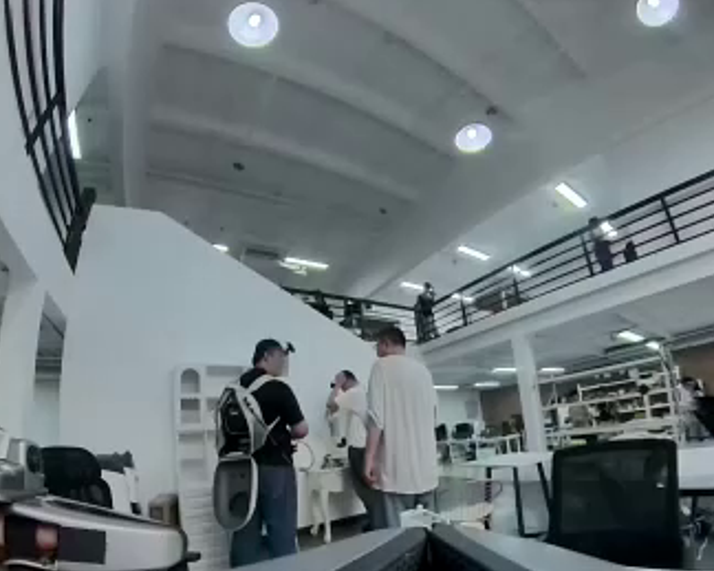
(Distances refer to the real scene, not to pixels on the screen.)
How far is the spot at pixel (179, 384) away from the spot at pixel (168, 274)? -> 122.4 cm
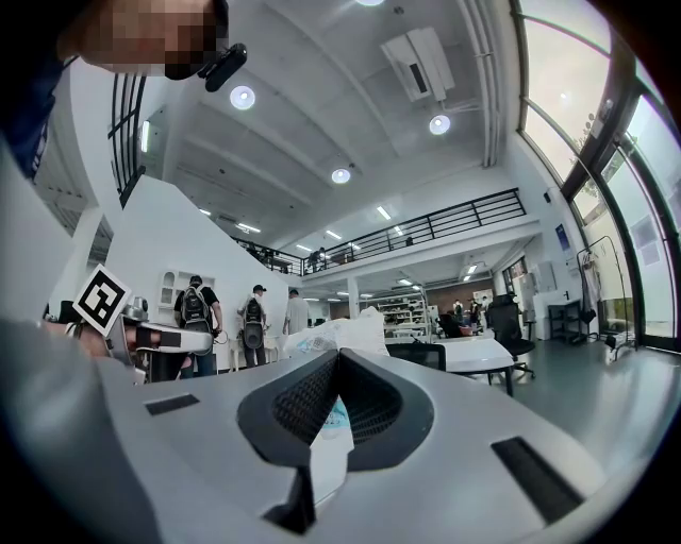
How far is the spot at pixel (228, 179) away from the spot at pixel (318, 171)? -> 334.8 cm
